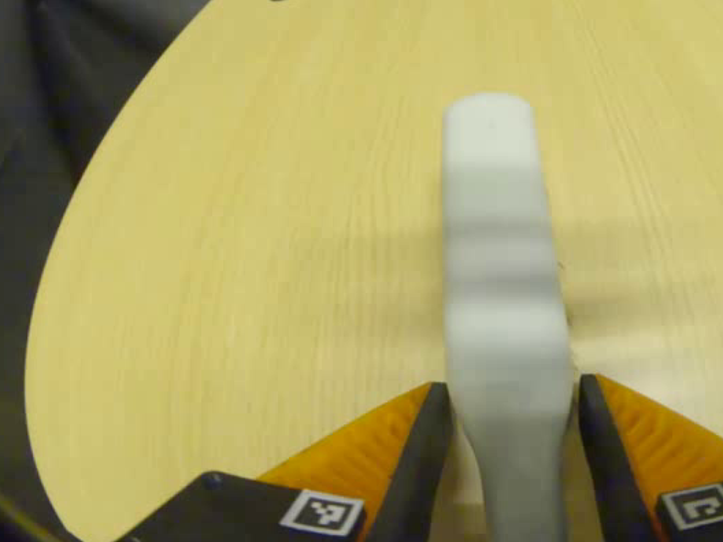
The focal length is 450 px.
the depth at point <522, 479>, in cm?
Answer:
Approx. 11.5 centimeters
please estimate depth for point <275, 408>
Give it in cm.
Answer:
Approx. 20.7 centimeters
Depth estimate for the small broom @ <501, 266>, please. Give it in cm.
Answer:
Approx. 13.6 centimeters
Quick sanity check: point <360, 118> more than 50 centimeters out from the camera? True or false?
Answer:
False
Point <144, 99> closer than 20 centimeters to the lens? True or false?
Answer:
False
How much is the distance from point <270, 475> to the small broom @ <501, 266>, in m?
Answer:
Approx. 0.101 meters
